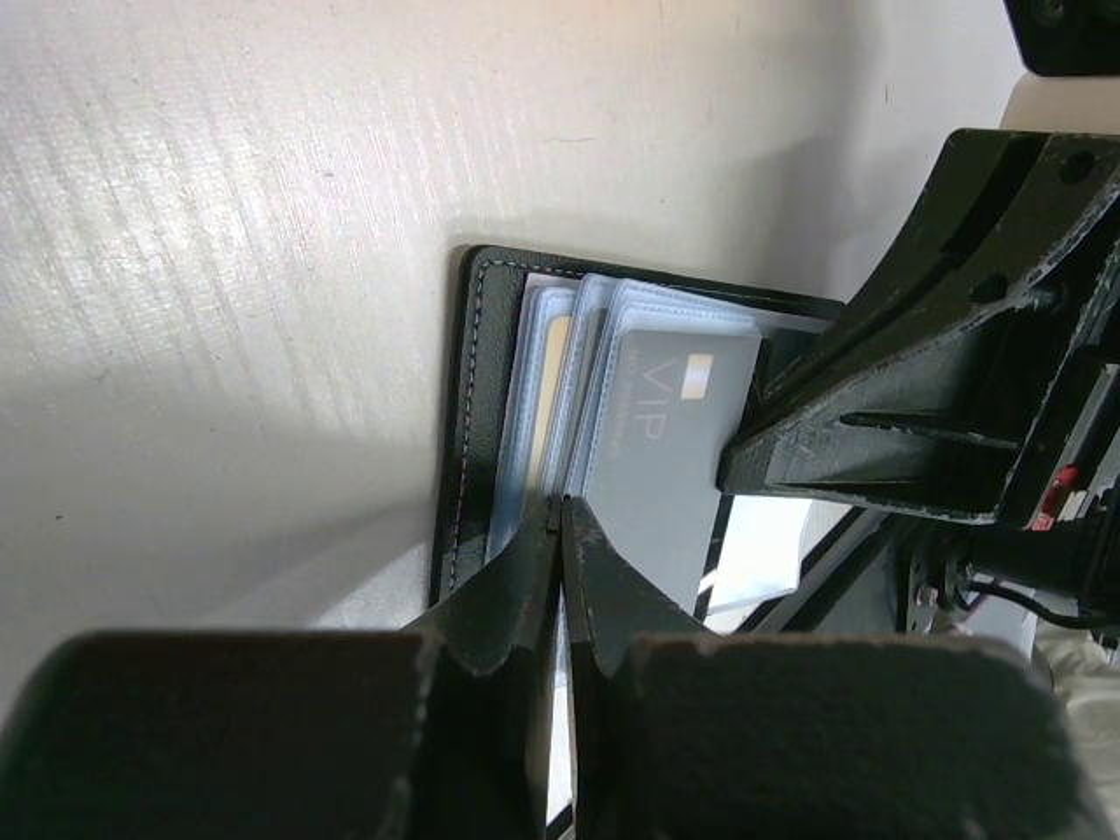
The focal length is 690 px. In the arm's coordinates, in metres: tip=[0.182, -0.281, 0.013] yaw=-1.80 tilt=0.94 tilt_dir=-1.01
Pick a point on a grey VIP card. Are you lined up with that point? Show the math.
Grey VIP card: pixel (671, 412)
Spot straight below the gripper: (531, 500)
Offset right in the picture ≈ 0.033 m
Offset up in the picture ≈ 0.017 m
Picture right, in the arm's axes = (cos(yaw), sin(yaw)) = (cos(-1.80), sin(-1.80)) = (-0.227, -0.974)
Picture up, in the arm's axes = (-sin(yaw), cos(yaw)) = (0.974, -0.227)
Move = offset right * picture right + offset up * picture up = 0.033 * (-0.227, -0.974) + 0.017 * (0.974, -0.227) = (0.009, -0.036) m
Goal = tip + move = (0.182, -0.281) + (0.009, -0.036) = (0.191, -0.317) m
Length of the move = sqrt(0.009^2 + (-0.036)^2) = 0.037 m
Lined up (within 0.02 m)? 0.037 >= 0.02, so no
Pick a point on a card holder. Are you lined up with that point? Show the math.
Card holder: pixel (492, 275)
Spot straight below the gripper: (531, 500)
Offset right in the picture ≈ -0.012 m
Offset up in the picture ≈ 0.050 m
Picture right, in the arm's axes = (cos(yaw), sin(yaw)) = (cos(-1.80), sin(-1.80)) = (-0.227, -0.974)
Picture up, in the arm's axes = (-sin(yaw), cos(yaw)) = (0.974, -0.227)
Move = offset right * picture right + offset up * picture up = -0.012 * (-0.227, -0.974) + 0.050 * (0.974, -0.227) = (0.051, 0.000) m
Goal = tip + move = (0.182, -0.281) + (0.051, 0.000) = (0.233, -0.281) m
Length of the move = sqrt(0.051^2 + 0.000^2) = 0.051 m
Lined up (within 0.02 m)? 0.051 >= 0.02, so no
